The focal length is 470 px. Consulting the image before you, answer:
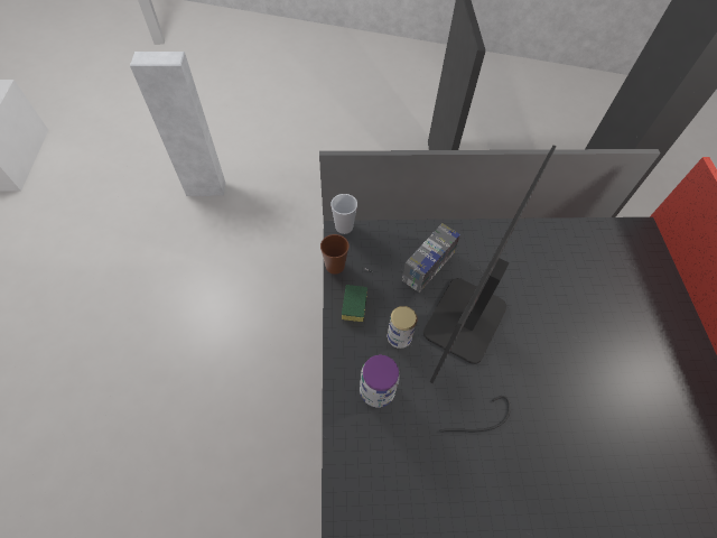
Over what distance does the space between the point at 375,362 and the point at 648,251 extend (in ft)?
3.123

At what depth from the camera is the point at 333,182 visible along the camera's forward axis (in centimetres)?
155.9

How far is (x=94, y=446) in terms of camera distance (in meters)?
1.899

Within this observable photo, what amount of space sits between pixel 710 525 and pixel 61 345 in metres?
2.393

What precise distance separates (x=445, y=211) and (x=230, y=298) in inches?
45.06

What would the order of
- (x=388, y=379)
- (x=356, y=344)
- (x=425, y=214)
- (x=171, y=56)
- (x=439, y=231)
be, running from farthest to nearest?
(x=171, y=56), (x=425, y=214), (x=439, y=231), (x=356, y=344), (x=388, y=379)

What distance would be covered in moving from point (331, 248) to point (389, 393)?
46.3 cm

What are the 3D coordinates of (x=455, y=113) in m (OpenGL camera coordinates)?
(0.449, 0.718, -2.176)

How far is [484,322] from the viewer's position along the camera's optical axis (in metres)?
1.283

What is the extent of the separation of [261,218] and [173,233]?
0.463 m

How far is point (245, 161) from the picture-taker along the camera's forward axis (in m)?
2.744

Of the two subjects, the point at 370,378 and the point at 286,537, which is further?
the point at 286,537

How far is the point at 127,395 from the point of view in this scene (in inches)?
79.21

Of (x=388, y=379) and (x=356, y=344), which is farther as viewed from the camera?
(x=356, y=344)

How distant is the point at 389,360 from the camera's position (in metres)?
1.085

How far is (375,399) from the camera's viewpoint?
1.104 m

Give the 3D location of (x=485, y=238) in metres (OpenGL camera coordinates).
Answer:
(0.391, 0.095, -1.445)

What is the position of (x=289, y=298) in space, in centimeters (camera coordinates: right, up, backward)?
(-33.4, -14.4, -227.7)

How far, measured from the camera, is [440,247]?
1.306m

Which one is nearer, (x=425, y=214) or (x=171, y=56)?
(x=425, y=214)

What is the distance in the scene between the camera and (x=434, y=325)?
127.4 centimetres

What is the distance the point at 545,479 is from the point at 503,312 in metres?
0.425

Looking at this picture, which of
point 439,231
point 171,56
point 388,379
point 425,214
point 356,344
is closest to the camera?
point 388,379
